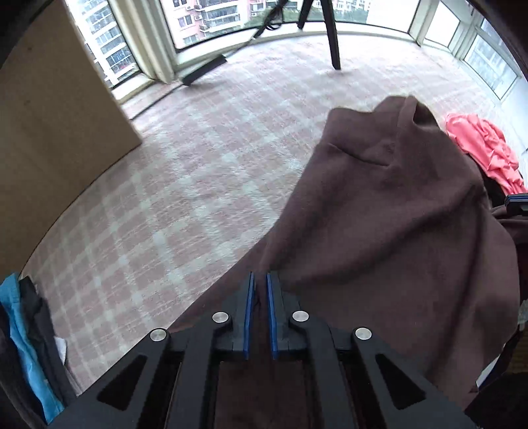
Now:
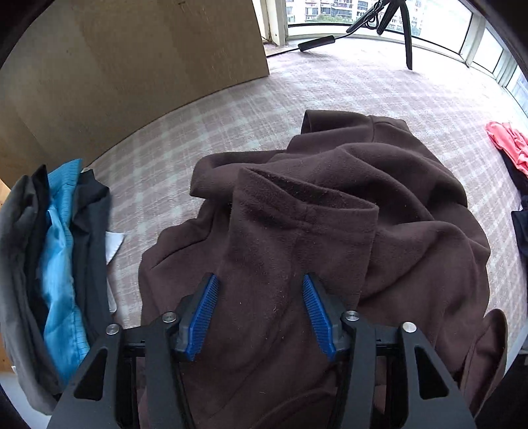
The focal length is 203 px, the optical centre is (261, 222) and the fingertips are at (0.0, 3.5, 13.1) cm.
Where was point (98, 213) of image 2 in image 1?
[43, 322]
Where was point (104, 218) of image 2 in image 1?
[49, 325]
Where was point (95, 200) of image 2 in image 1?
[37, 310]
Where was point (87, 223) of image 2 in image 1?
[39, 333]
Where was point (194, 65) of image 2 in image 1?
[62, 163]
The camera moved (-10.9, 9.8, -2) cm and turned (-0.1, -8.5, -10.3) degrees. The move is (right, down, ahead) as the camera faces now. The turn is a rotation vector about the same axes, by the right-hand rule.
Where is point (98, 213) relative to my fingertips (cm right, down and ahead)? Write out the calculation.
Match in image 1: (43, 322)
Lens distortion: too large to triangulate
Depth by eye: about 19.2 cm
Right of the camera: about -20.3 cm
Down from the camera: about -1.1 cm
From the fingertips = (right, down, depth) - fingertips = (-20.3, -1.1, 19.2) - (0.0, 3.5, 13.1) = (-20.3, -4.6, 6.1) cm
Between the fingers? no
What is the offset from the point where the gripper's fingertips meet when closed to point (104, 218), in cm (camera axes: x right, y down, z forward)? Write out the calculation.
Match in image 1: (49, 325)
Lens distortion: too large to triangulate
Depth by eye: about 19.7 cm
Right of the camera: about -19.6 cm
Down from the camera: about -0.4 cm
From the fingertips = (right, down, depth) - fingertips = (-19.6, -0.4, 19.7) - (0.0, 3.5, 13.1) = (-19.6, -3.9, 6.6) cm
Between the fingers? no
